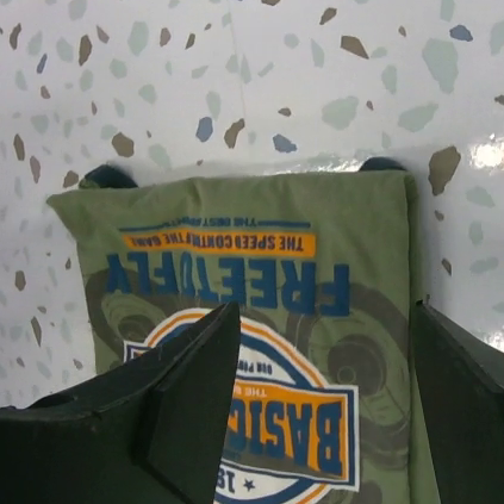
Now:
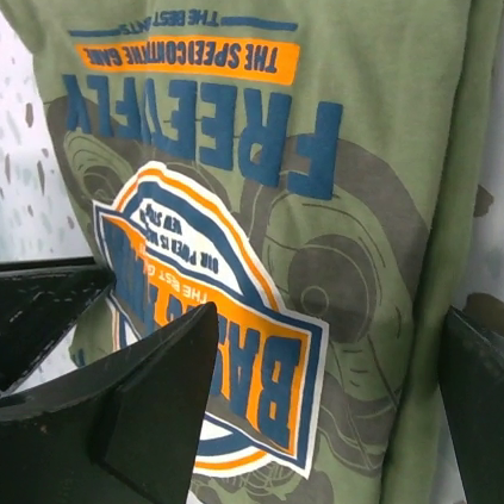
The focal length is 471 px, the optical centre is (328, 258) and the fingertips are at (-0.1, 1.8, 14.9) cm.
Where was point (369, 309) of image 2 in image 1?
[383, 371]
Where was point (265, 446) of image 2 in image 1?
[324, 480]
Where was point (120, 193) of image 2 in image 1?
[152, 333]
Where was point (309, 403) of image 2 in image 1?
[352, 439]
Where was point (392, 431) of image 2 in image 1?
[409, 438]
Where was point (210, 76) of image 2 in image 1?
[254, 255]
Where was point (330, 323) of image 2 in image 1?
[359, 385]
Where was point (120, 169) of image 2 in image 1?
[153, 315]
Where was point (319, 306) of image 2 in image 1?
[350, 377]
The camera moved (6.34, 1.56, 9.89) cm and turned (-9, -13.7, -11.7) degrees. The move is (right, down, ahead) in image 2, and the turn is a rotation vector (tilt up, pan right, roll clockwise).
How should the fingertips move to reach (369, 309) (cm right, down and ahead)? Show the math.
In image 1: (383, 371)
Lens distortion: small
Without the rotation = (383, 371) rotated by (9, 13.7, 11.7) degrees = (481, 320)
Disparity in x = 481 − 369 = 112 px
Pixels from centre = 481 − 328 = 153 px
Depth = (focal length × move right − pixels from centre × move ahead) ÷ disparity = (471 × 6.34 − 153 × 9.89) ÷ 112 = (2986.14 − 1513.17) ÷ 112 = 1472.97 ÷ 112 = 13.2 cm
Right of the camera = (x − centre x) × depth ÷ focal length = (369 − 328) × 13.2 ÷ 471 = 1.1 cm
Down from the camera = (y − centre y) × depth ÷ focal length = (309 − 258) × 13.2 ÷ 471 = 1.4 cm
Offset = (right, down, depth) − fingertips = (1.1, 1.4, 13.2) − (-0.1, 1.8, 14.9) = (1.2, -0.4, -1.7) cm
Between the fingers? maybe
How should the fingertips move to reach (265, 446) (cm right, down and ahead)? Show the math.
In image 1: (324, 480)
Lens distortion: small
Without the rotation = (324, 480) rotated by (9, 13.7, 11.7) degrees = (399, 404)
Disparity in x = 399 − 265 = 134 px
Pixels from centre = 399 − 328 = 71 px
Depth = (focal length × move right − pixels from centre × move ahead) ÷ disparity = (471 × 6.34 − 71 × 9.89) ÷ 134 = (2986.14 − 702.19) ÷ 134 = 2283.95 ÷ 134 = 17.0 cm
Right of the camera = (x − centre x) × depth ÷ focal length = (265 − 328) × 17.0 ÷ 471 = -2.3 cm
Down from the camera = (y − centre y) × depth ÷ focal length = (446 − 258) × 17.0 ÷ 471 = 6.8 cm
Offset = (right, down, depth) − fingertips = (-2.3, 6.8, 17.0) − (-0.1, 1.8, 14.9) = (-2.2, 5.0, 2.1) cm
Between the fingers? no
